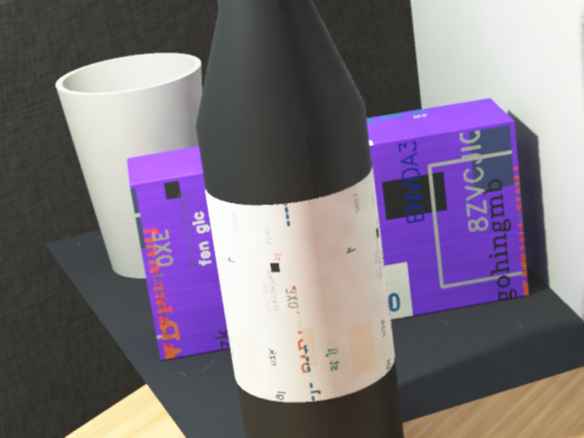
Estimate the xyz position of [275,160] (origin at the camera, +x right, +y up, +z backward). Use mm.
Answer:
(-6, 20, -496)

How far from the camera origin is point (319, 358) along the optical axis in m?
0.521

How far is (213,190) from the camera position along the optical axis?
0.515 m

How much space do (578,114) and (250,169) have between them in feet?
0.569

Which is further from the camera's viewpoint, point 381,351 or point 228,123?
point 381,351

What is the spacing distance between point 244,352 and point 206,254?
12.8cm

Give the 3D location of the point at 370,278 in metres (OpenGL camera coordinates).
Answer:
(0.028, -0.021, -0.525)

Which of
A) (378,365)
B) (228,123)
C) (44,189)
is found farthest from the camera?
(44,189)

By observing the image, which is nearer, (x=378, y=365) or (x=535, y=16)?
(x=378, y=365)

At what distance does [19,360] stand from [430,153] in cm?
43.7

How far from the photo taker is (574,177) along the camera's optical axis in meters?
0.629

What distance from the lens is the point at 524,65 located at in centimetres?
66.5

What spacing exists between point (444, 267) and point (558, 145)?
3.07 inches

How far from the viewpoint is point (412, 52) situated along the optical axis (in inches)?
52.86

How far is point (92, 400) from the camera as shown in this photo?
105.6 centimetres

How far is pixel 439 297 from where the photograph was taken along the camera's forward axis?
67.8cm

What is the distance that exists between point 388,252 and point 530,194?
77 millimetres

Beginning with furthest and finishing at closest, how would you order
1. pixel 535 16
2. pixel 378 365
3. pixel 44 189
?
pixel 44 189 → pixel 535 16 → pixel 378 365

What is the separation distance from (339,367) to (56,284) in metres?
0.521

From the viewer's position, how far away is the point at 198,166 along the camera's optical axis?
2.133ft

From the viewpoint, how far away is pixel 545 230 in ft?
2.233

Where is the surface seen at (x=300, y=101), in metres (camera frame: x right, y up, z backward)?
(0.003, 0.039, -0.494)

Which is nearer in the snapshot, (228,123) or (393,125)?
(228,123)
